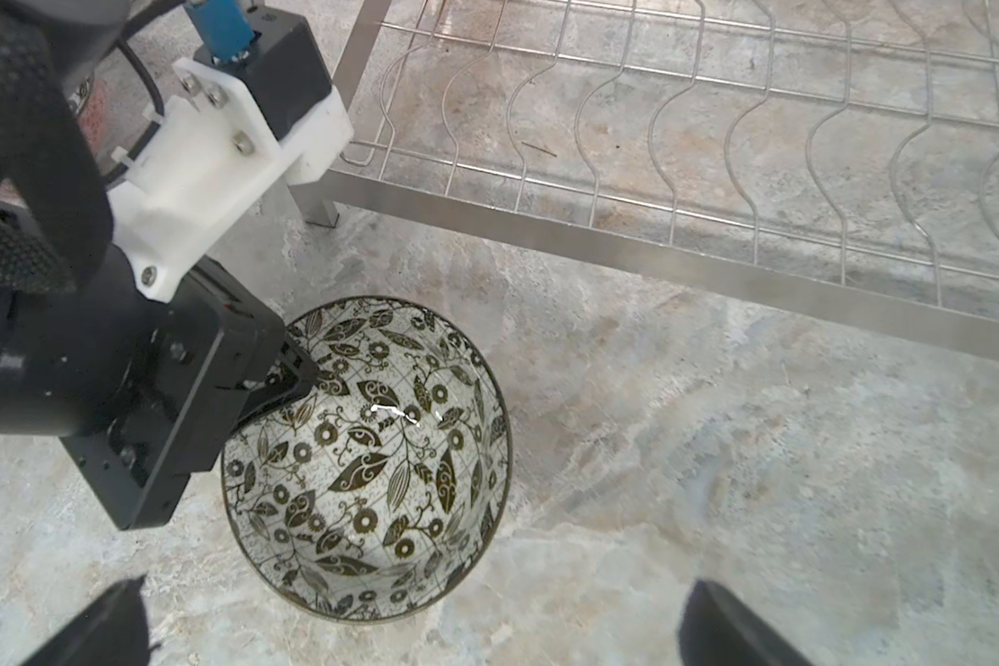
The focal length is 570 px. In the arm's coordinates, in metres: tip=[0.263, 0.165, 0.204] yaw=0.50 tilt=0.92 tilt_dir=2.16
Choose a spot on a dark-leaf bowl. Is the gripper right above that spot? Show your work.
Dark-leaf bowl: pixel (367, 466)
Where the gripper would land: (448, 594)
Offset right in the image ≈ -0.038 m
Offset up in the image ≈ 0.049 m
Image right, in the arm's axes = (cos(yaw), sin(yaw)) = (cos(0.50), sin(0.50)) = (0.878, 0.479)
Image up, in the arm's axes = (-sin(yaw), cos(yaw)) = (-0.479, 0.878)
Move = offset right × image right + offset up × image up = -0.038 × (0.878, 0.479) + 0.049 × (-0.479, 0.878) = (-0.057, 0.025) m
Target = tip + move = (0.263, 0.165) + (-0.057, 0.025) = (0.206, 0.190) m
Distance to move = √((-0.057)² + 0.025²) = 0.062 m
Lined up (within 0.02 m)? 0.062 ≥ 0.02, so no
